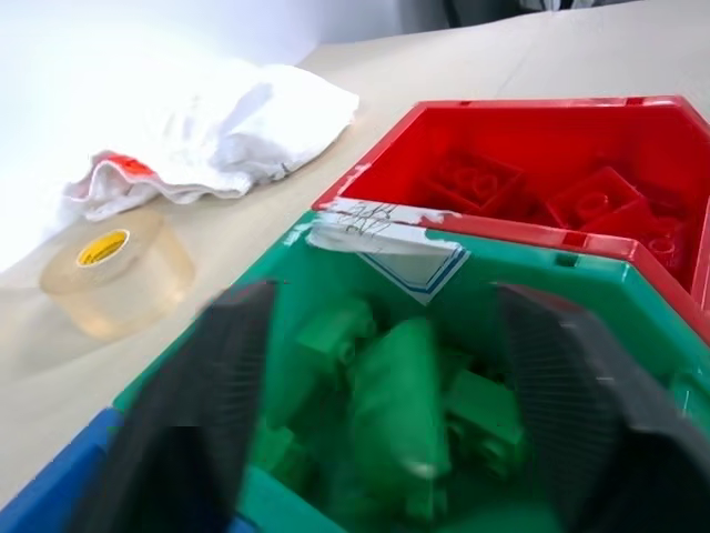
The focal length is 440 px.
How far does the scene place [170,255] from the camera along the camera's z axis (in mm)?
329

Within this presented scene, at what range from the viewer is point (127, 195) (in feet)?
1.66

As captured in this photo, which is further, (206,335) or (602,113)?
(602,113)

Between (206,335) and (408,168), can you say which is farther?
(408,168)

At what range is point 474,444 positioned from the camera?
168 mm

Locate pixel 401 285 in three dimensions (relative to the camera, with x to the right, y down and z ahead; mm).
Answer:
(21, 8, 203)

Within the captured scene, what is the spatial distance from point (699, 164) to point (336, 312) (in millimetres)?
190

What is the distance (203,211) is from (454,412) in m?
0.37

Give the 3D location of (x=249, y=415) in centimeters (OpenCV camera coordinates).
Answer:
(-1.9, 2.6, 7.7)

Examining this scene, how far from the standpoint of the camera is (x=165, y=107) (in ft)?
1.94

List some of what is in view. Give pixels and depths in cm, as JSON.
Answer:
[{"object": "green brick", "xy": [395, 406], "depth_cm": 15.8}]

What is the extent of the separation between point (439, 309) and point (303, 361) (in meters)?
0.07

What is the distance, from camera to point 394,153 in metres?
0.26

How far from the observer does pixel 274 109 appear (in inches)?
17.95

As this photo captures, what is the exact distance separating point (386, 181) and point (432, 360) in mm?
118

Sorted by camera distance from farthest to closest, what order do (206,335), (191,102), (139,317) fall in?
1. (191,102)
2. (139,317)
3. (206,335)

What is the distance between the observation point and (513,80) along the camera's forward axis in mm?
486

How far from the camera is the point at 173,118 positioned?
1.808 ft
